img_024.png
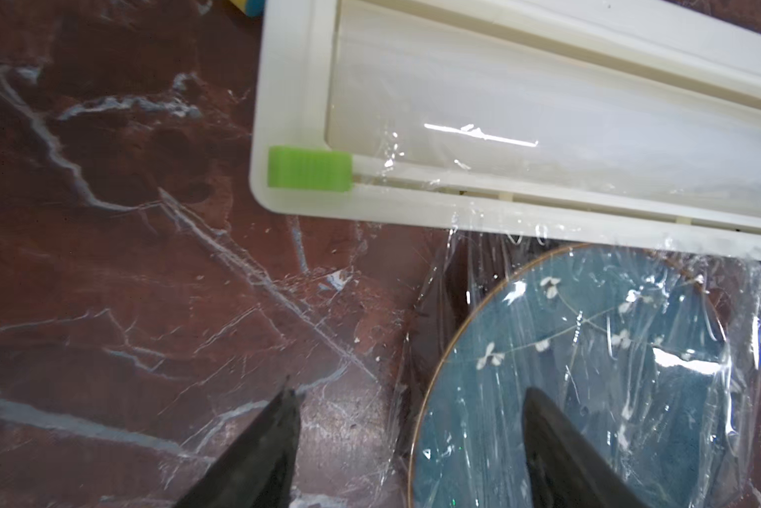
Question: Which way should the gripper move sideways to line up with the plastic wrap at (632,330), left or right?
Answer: Right.

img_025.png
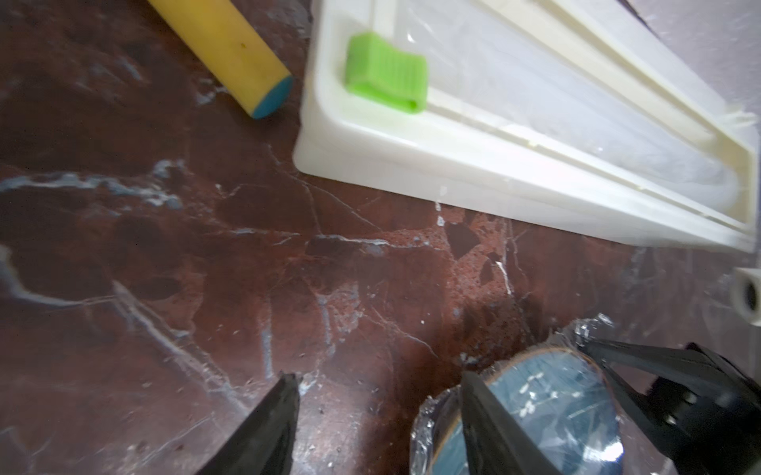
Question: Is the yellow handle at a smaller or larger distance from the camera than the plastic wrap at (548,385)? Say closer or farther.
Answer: Closer.

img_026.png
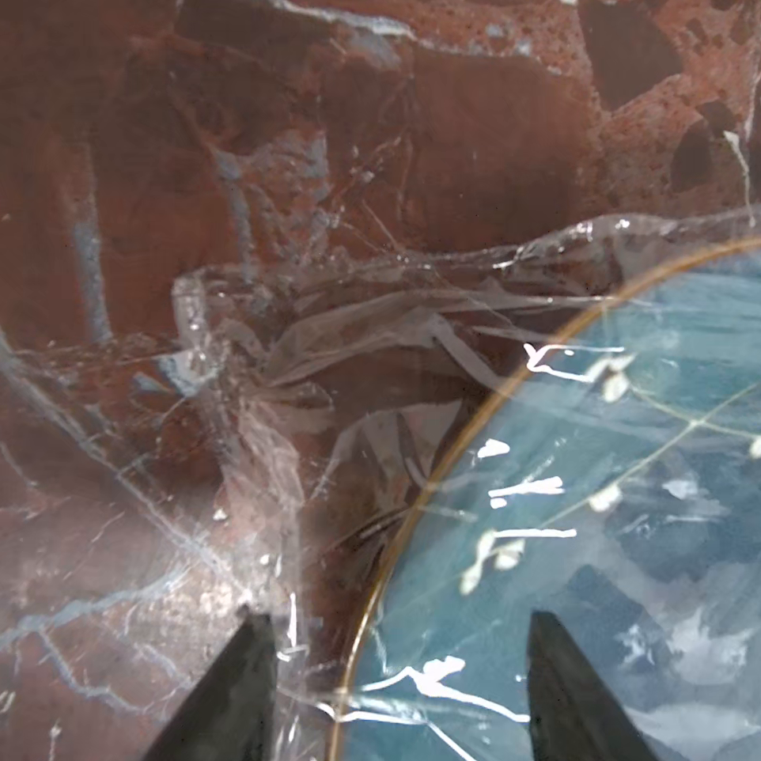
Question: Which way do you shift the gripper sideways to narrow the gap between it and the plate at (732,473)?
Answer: Right.

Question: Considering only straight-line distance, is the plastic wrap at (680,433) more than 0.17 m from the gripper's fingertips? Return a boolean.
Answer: False

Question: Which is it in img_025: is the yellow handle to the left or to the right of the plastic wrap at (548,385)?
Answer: Left.

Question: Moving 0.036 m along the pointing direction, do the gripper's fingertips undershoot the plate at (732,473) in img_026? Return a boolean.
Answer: True

